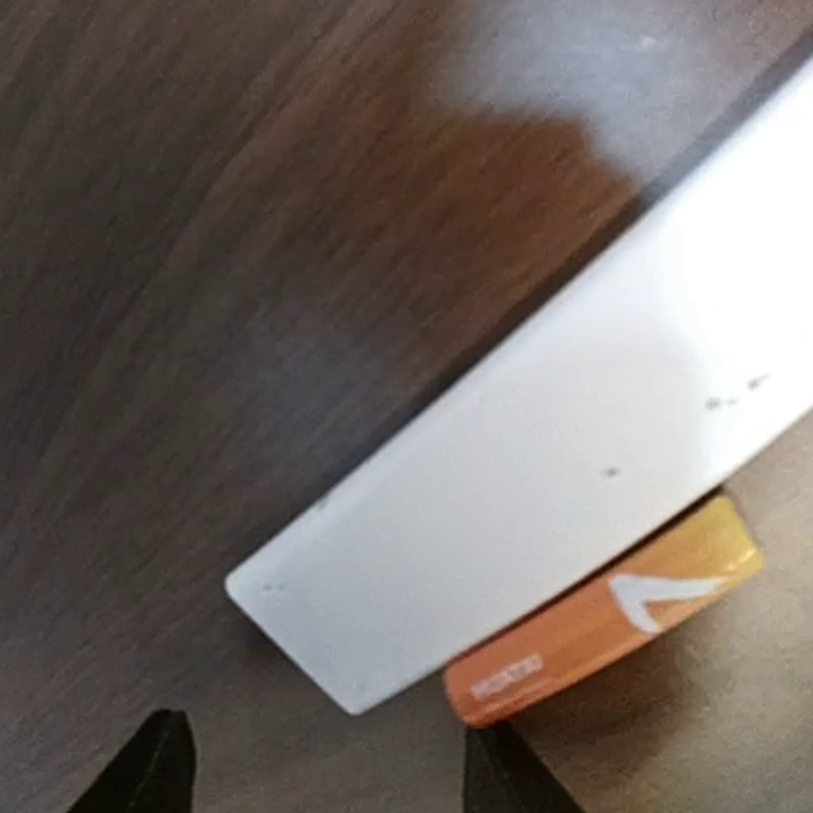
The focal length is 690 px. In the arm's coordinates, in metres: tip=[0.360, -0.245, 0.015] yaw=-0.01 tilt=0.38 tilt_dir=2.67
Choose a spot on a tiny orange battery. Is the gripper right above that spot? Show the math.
Tiny orange battery: at (678, 573)
Going straight down, the gripper lands at: (346, 710)
Gap right in the picture ≈ 0.042 m
Gap up in the picture ≈ 0.036 m
Picture right, in the arm's axes = (cos(yaw), sin(yaw)) = (cos(-0.01), sin(-0.01)) = (1.000, -0.010)
Picture up, in the arm's axes = (-sin(yaw), cos(yaw)) = (0.010, 1.000)
Move = gap right · picture right + gap up · picture up = 0.042 · (1.000, -0.010) + 0.036 · (0.010, 1.000) = (0.042, 0.036) m
Goal = tip + move = (0.360, -0.245) + (0.042, 0.036) = (0.402, -0.209) m
Distance to move = √(0.042² + 0.036²) = 0.055 m
Lined up (within 0.02 m)? 0.055 ≥ 0.02, so no
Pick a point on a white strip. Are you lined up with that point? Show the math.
White strip: at (805, 243)
Going straight down, the gripper lands at: (346, 710)
Gap right in the picture ≈ 0.052 m
Gap up in the picture ≈ 0.075 m
Picture right, in the arm's axes = (cos(yaw), sin(yaw)) = (cos(-0.01), sin(-0.01)) = (1.000, -0.010)
Picture up, in the arm's axes = (-sin(yaw), cos(yaw)) = (0.010, 1.000)
Move = gap right · picture right + gap up · picture up = 0.052 · (1.000, -0.010) + 0.075 · (0.010, 1.000) = (0.053, 0.074) m
Goal = tip + move = (0.360, -0.245) + (0.053, 0.074) = (0.413, -0.171) m
Distance to move = √(0.053² + 0.074²) = 0.091 m
Lined up (within 0.02 m)? 0.091 ≥ 0.02, so no
